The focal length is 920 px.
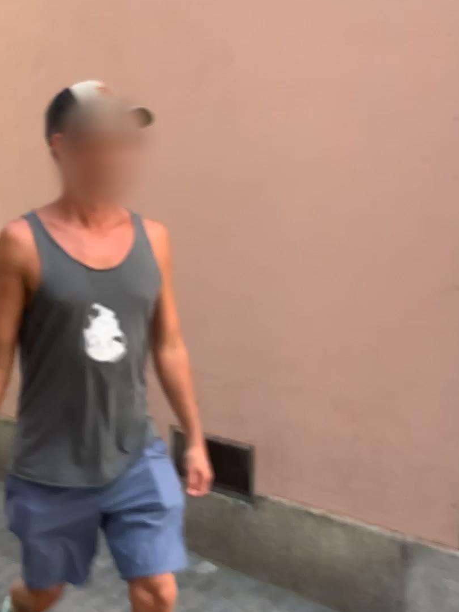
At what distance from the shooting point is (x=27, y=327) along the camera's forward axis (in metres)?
2.32

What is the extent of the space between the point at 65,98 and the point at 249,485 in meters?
1.81

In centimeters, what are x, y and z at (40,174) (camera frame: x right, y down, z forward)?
(-87, -60, 434)

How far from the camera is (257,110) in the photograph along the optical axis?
3.32 meters

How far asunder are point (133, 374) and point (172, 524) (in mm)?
406

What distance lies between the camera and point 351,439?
3157mm

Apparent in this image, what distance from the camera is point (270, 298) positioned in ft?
11.0

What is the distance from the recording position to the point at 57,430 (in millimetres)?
2320

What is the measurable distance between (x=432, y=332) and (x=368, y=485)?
60 centimetres

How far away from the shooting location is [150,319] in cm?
247

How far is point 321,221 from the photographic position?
10.4ft

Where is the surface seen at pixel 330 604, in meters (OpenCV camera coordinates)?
(0.37, 1.09, 3.27)

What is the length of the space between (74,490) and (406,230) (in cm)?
134

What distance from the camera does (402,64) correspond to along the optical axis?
9.52 feet

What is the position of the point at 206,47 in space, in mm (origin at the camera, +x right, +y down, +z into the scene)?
(-83, -939, 3462)

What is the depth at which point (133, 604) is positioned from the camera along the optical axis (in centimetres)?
236
